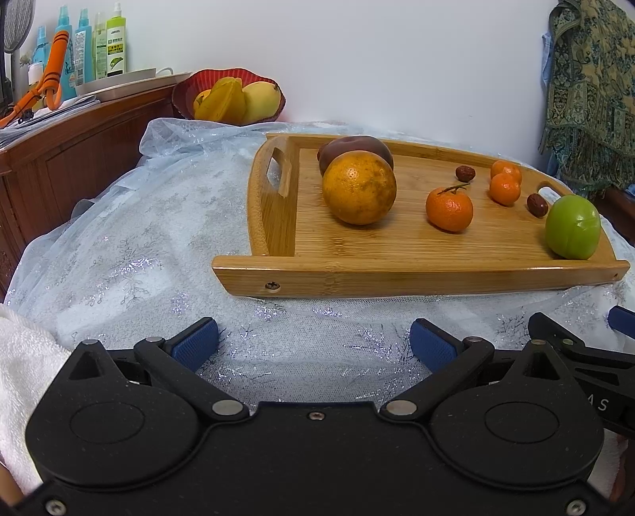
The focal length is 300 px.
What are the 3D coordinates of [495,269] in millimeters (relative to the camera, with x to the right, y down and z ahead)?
(111, 12, 160)

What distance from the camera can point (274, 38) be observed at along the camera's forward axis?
548 millimetres

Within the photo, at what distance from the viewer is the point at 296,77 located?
0.605 metres

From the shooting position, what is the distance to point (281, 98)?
514 mm

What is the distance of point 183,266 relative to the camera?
0.615ft

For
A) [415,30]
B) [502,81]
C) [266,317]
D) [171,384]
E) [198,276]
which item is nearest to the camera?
[171,384]

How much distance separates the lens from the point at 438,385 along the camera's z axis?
0.221 feet

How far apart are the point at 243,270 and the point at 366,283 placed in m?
0.067

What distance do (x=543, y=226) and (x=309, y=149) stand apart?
293 mm

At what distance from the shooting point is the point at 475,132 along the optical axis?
658 millimetres

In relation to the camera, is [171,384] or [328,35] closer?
[171,384]

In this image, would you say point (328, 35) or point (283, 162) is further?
point (328, 35)

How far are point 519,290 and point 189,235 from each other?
25.1cm

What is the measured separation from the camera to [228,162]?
334 millimetres

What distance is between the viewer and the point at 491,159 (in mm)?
371

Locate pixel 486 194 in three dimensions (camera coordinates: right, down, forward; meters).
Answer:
(0.195, -0.063, 0.295)

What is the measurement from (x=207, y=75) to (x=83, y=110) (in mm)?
332

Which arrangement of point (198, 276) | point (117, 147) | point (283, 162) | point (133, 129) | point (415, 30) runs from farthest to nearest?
point (415, 30)
point (133, 129)
point (117, 147)
point (283, 162)
point (198, 276)

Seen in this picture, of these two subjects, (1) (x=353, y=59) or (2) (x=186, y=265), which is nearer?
(2) (x=186, y=265)

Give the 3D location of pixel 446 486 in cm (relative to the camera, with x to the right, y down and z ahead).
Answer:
(2.3, 4.1, 3.6)

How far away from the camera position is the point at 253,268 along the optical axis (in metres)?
0.152

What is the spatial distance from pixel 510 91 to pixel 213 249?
2.682ft

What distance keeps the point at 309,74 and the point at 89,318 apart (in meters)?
0.653
